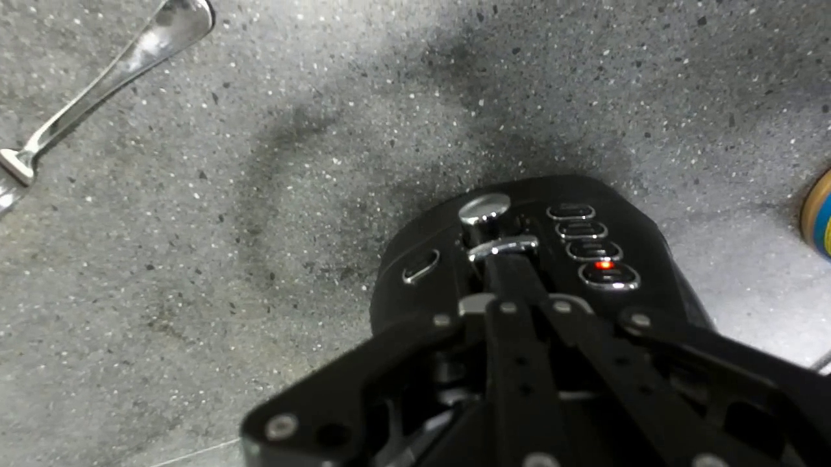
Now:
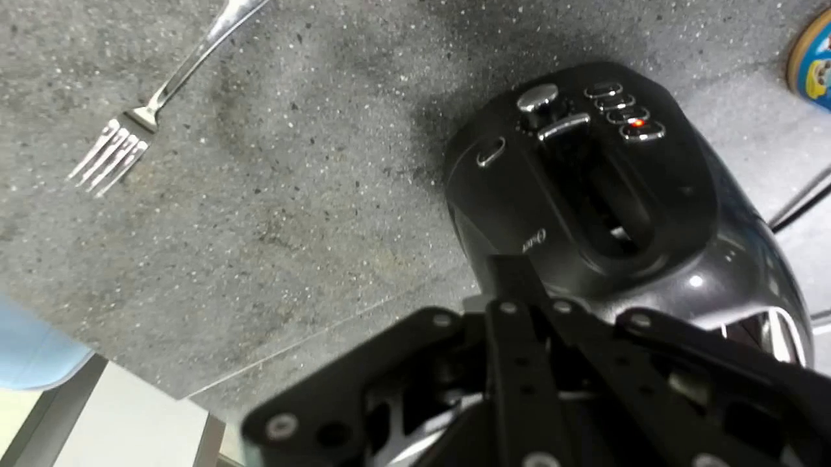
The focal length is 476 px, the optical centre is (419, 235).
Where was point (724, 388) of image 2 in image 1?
on the gripper
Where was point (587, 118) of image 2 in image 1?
[534, 242]
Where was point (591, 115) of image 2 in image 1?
[544, 241]
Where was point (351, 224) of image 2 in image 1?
[261, 323]
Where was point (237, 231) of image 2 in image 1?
[121, 311]
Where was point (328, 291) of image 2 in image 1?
[227, 399]
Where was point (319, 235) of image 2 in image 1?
[221, 330]
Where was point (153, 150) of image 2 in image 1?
[28, 201]
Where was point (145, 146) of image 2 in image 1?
[15, 198]
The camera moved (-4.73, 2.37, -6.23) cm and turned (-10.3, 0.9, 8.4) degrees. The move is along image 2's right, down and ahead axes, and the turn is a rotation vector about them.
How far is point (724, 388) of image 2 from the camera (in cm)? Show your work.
Match in image 1: it moves with the camera, so can't triangulate
Depth ~ 10.3 cm
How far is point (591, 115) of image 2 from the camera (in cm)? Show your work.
Match in image 1: (544, 241)
Lens distortion: small
With the camera's turn undone = (544, 241) rotated by (10.3, -0.9, -8.4) degrees = (531, 137)
Shift in x = 531 - 591 = -60 px
Pixels from centre = 531 - 419 = 112 px
Depth = (focal length * move right - pixels from centre * move ahead) / shift = (476 * (-4.73) - 112 * (-6.23)) / (-60) = (-2251.48 - (-697.76)) / (-60) = -1553.72 / (-60) = 25.9 cm
